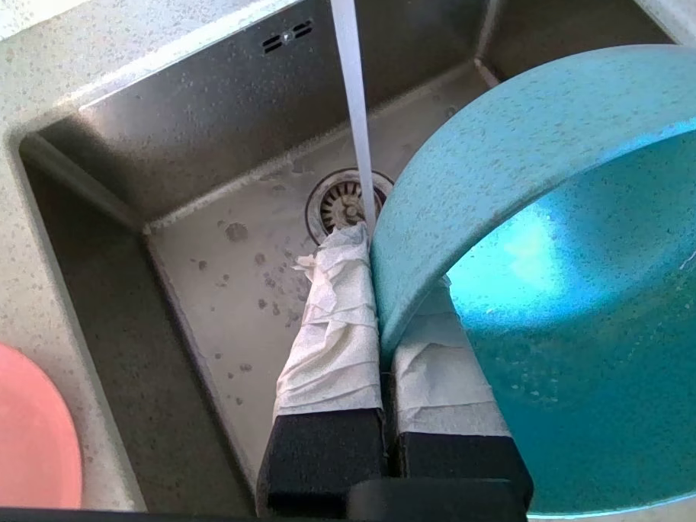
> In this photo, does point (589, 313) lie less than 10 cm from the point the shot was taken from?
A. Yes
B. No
B
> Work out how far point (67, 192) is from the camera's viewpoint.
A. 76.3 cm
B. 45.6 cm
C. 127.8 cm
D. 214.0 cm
B
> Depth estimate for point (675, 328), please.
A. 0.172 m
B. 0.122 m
A
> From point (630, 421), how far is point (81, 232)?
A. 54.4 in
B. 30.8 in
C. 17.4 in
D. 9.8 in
C
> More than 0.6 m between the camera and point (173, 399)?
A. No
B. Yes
A
